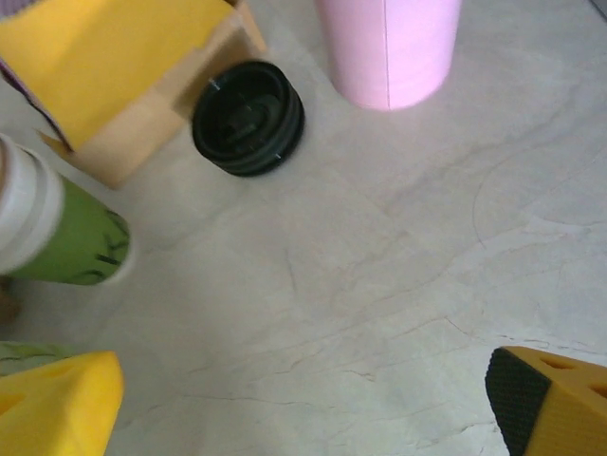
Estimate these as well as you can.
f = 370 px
Would a coin placed midway between the loose black lid and the lidless cream-and-green cup be on the left of the lidless cream-and-green cup in the photo?
Answer: no
Reading the image line by line, starting at the top like a page of text, which of the loose black lid or the lidless cream-and-green cup comes later?
Answer: the lidless cream-and-green cup
Loading items starting from the right side of the image, is the lidless cream-and-green cup loaded after or before the loose black lid?
Answer: after
Turn the image a quarter turn anticlockwise: which of the loose black lid or the lidless cream-and-green cup is then nearer the left-hand edge?
Answer: the loose black lid
